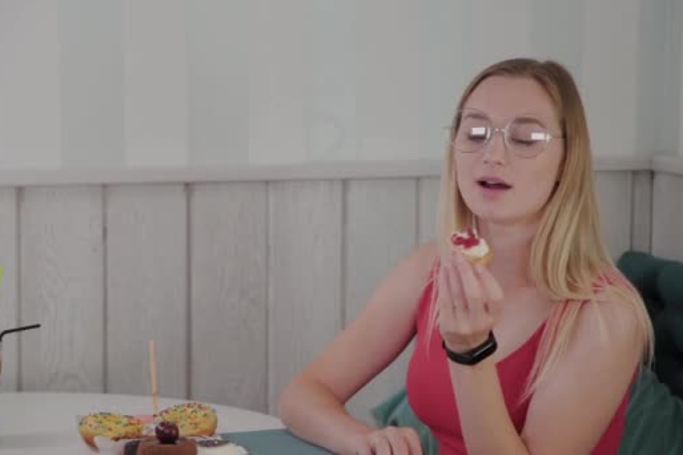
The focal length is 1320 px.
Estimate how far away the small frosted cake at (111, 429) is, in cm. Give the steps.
Edges: (82, 438), (142, 419)
True span ≈ 9.6 cm
Span in the image = √((142 - 82)² + (438 - 419)²) = 63 px
Depth = focal length × true span / span in the image = 1320 × 9.6 / 63 = 201.1 cm
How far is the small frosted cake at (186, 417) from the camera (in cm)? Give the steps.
Edges: (155, 418), (218, 418)
True span ≈ 9.9 cm
Span in the image = 218 - 155 = 63 px
Depth = focal length × true span / span in the image = 1320 × 9.9 / 63 = 207.4 cm
